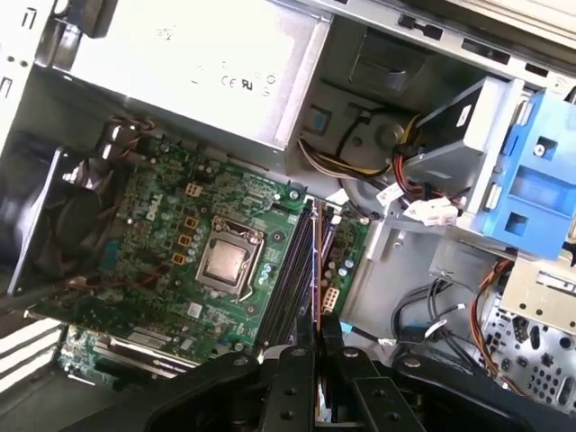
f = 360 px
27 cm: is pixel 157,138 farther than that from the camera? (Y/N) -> Y
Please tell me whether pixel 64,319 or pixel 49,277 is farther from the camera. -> pixel 64,319
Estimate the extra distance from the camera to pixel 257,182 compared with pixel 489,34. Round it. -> 16 cm
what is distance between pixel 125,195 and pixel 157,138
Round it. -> 6 cm
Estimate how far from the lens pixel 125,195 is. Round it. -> 34 cm
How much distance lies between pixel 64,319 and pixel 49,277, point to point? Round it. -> 6 cm
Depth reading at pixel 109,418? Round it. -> 8 cm
